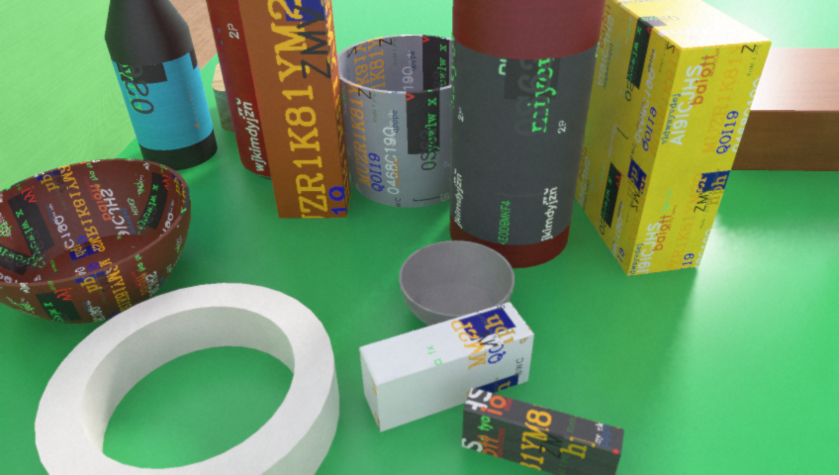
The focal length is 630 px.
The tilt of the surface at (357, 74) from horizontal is 89 degrees.
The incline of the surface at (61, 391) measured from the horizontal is 0 degrees.
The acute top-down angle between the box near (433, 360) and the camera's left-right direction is 22 degrees.
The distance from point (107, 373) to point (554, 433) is 0.170 m.
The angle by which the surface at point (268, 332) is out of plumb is 0 degrees.
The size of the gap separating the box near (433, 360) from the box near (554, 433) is 0.010 m.
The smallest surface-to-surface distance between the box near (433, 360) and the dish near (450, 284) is 0.006 m.
